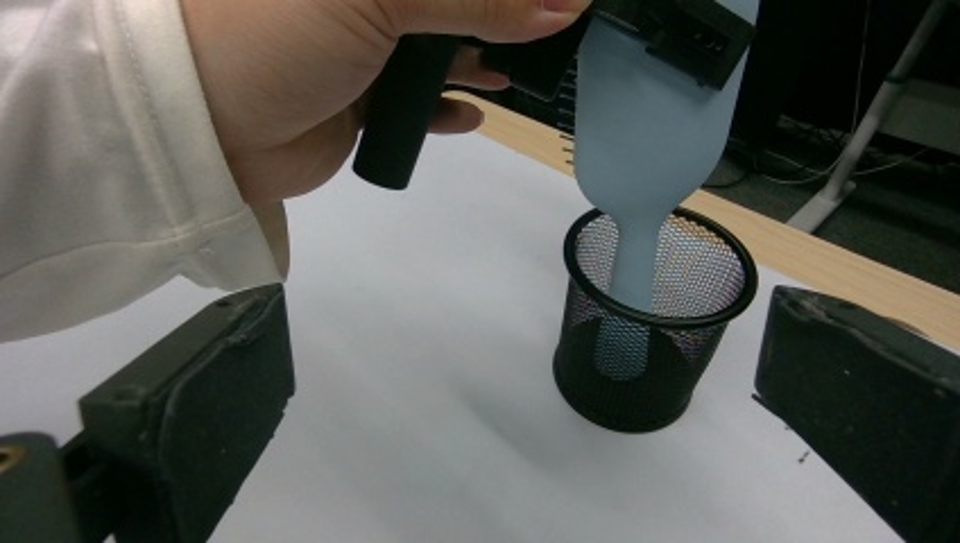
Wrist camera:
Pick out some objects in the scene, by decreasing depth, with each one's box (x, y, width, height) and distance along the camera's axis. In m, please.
1. black mesh pen holder: [555, 208, 201, 224]; 0.242 m
2. light blue spatula: [575, 18, 170, 294]; 0.189 m

